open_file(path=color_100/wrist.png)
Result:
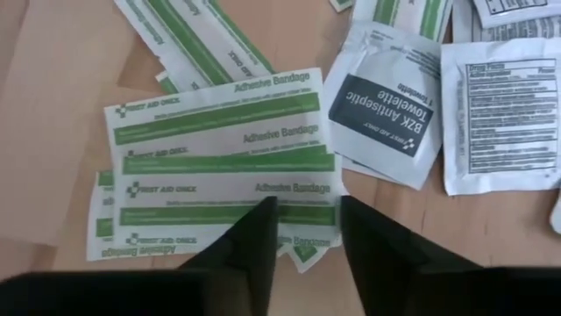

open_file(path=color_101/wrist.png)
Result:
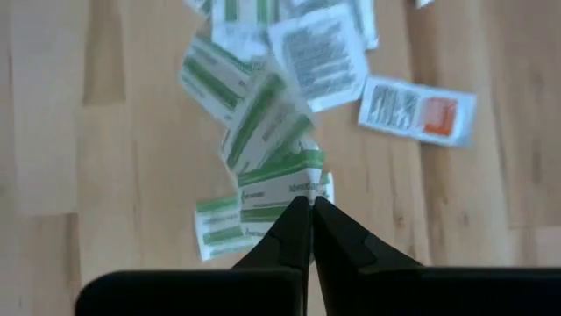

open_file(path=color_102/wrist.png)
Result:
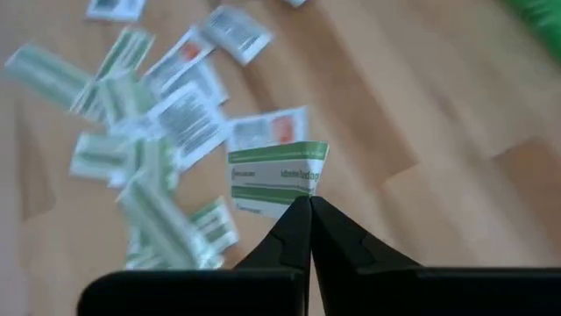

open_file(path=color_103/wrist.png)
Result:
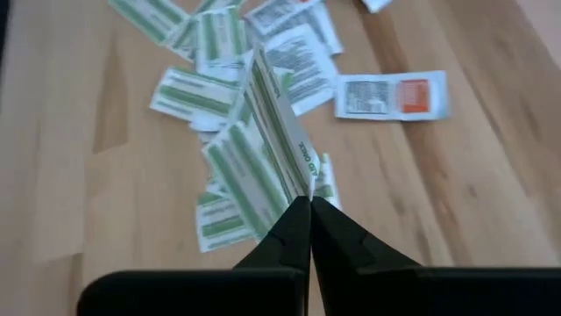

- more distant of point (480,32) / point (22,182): Point (22,182)
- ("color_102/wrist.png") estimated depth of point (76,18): 27.2cm
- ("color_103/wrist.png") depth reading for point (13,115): 24.4cm
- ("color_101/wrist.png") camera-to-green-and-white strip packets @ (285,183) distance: 12.3cm
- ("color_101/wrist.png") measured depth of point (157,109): 18.3cm
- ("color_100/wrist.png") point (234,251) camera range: 6.4cm
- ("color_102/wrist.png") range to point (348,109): 21.7cm
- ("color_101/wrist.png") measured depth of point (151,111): 18.3cm
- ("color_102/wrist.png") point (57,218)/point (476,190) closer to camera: Point (476,190)
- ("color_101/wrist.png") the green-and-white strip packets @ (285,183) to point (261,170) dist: 1.9cm
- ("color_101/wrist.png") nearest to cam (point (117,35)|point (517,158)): Point (517,158)
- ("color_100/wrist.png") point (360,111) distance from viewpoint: 8.2cm
